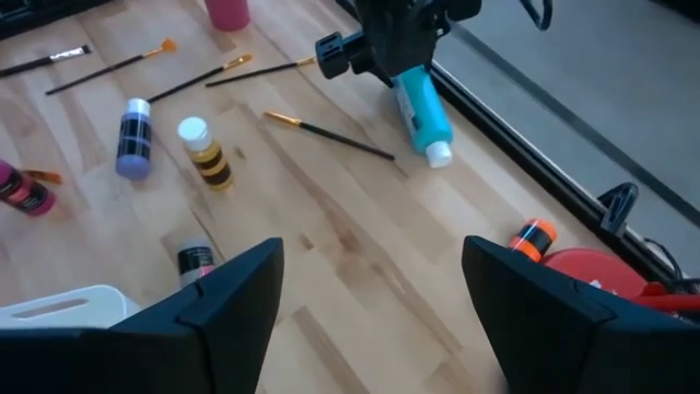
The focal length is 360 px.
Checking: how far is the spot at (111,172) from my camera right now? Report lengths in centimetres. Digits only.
42.2
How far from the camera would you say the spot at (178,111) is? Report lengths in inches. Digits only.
18.4
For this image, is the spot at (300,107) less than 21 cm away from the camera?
No.
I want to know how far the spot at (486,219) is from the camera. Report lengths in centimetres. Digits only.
41.9
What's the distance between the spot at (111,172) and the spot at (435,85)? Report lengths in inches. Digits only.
17.0
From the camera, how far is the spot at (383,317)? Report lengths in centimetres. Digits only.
36.4
